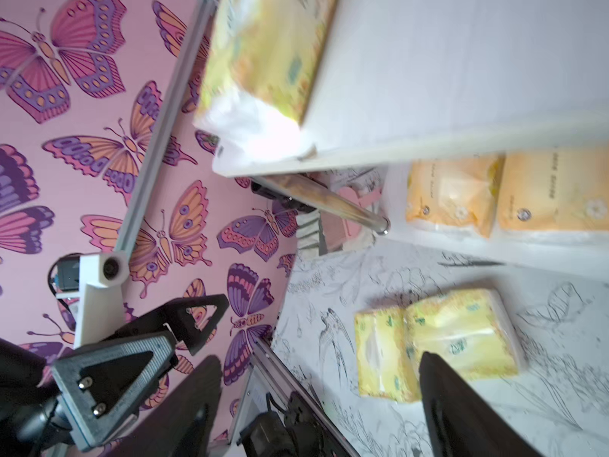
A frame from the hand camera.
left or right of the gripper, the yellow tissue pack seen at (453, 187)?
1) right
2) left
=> 1
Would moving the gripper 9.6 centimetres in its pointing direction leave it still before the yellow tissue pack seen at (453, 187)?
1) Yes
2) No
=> 1
